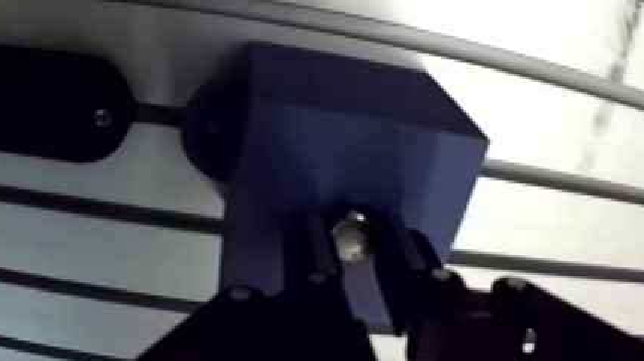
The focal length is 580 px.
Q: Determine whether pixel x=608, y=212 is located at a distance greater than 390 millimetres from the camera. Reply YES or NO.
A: NO.
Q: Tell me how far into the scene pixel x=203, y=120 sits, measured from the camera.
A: 225 millimetres.
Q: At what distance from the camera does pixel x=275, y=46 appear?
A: 221 millimetres.
